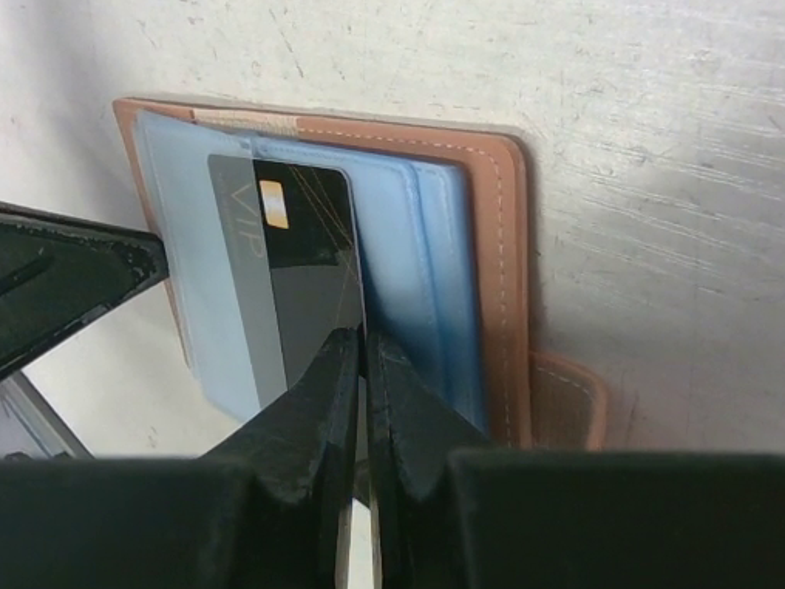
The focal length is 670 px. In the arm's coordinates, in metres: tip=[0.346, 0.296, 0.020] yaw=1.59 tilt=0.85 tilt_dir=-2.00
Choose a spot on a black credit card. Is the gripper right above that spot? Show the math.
Black credit card: at (282, 200)
Going straight down, the gripper lands at: (397, 325)
Offset right in the picture ≈ -0.033 m
Offset up in the picture ≈ 0.024 m
Picture right, in the arm's axes = (cos(yaw), sin(yaw)) = (cos(1.59), sin(1.59)) = (-0.019, 1.000)
Picture up, in the arm's axes = (-sin(yaw), cos(yaw)) = (-1.000, -0.019)
Move = offset right * picture right + offset up * picture up = -0.033 * (-0.019, 1.000) + 0.024 * (-1.000, -0.019) = (-0.023, -0.033) m
Target = tip + move = (0.346, 0.296) + (-0.023, -0.033) = (0.323, 0.263) m
Distance to move = sqrt((-0.023)^2 + (-0.033)^2) = 0.040 m
Lined up (within 0.02 m)? 0.040 >= 0.02, so no
